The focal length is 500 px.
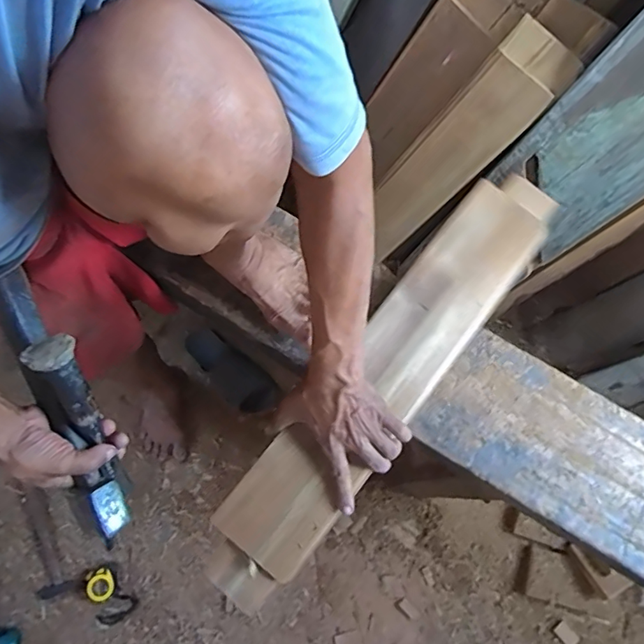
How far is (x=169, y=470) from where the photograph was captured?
1.21 m

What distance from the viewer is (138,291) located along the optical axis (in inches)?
27.22

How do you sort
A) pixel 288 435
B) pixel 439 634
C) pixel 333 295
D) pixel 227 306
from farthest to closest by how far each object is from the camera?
pixel 439 634, pixel 227 306, pixel 288 435, pixel 333 295

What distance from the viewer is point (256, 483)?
59.8 cm

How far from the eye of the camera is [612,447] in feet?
2.20

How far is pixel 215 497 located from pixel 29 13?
1137 millimetres

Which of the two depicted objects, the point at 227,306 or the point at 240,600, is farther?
the point at 227,306

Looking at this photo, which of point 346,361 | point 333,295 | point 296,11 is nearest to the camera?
point 296,11

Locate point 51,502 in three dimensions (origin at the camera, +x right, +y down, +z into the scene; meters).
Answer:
(-0.619, 0.413, 1.145)

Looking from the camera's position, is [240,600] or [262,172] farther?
[240,600]

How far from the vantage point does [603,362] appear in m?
1.06

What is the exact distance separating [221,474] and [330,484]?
694 millimetres

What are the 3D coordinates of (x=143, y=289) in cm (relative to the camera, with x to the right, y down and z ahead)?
(-24.5, -4.5, 68.5)

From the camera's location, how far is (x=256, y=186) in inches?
11.55

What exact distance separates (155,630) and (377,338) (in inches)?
35.41

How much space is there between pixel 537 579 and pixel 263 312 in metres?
0.92

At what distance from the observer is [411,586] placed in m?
1.14

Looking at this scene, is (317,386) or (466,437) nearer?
(317,386)

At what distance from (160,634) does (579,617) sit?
91.5cm

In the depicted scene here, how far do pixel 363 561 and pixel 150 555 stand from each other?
1.612 feet

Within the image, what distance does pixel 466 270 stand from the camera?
26.62 inches

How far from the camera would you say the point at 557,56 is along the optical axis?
709 millimetres

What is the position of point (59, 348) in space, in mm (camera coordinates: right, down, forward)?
(-263, 27, 502)
